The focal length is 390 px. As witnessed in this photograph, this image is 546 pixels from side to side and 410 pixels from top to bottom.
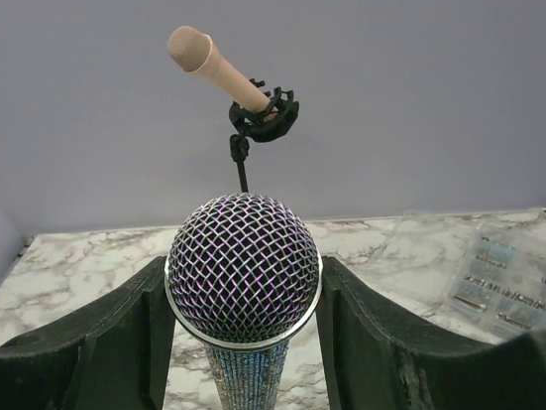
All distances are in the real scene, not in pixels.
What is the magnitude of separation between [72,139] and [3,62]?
165mm

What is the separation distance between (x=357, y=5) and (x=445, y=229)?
0.442 meters

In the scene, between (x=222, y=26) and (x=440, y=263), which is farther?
(x=440, y=263)

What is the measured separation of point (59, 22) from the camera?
0.607 meters

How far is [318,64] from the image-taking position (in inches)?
24.84

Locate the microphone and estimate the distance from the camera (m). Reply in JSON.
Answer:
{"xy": [243, 269], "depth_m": 0.105}

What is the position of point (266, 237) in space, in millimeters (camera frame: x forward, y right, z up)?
(110, -2, -9)

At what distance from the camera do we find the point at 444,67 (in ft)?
2.044

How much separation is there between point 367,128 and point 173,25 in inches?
14.33

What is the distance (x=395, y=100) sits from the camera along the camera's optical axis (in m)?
0.664

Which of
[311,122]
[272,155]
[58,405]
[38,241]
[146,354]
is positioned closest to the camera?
[58,405]

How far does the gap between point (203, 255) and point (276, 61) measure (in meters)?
0.578

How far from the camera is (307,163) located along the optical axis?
75.3 centimetres

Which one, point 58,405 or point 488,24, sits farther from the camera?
point 488,24

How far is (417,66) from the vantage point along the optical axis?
24.57 inches

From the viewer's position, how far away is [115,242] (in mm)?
852

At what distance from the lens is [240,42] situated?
24.23 inches

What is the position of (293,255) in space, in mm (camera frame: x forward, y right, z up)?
(111, 6, -14)
